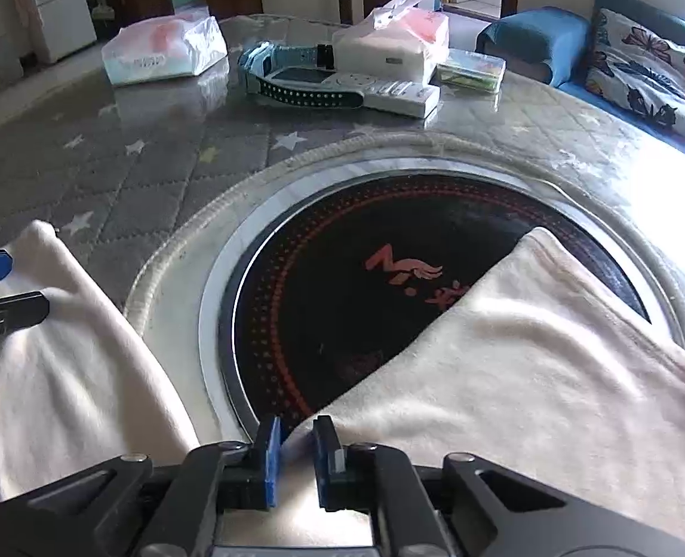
Query: Work out how far the grey quilted star-patterned table cover at x=151, y=173 is from the camera's viewpoint. Reply in plain English.
Result: Somewhere near 298 millimeters.
Query: If I'm looking through this camera, how far away is pixel x=174, y=378? Reply in plain English.
Result: 186 millimeters.
Query: In terms of depth, which comes first from the camera: pixel x=212, y=290 or pixel x=332, y=3? Reply in plain English.
Result: Pretty sure it's pixel x=212, y=290.
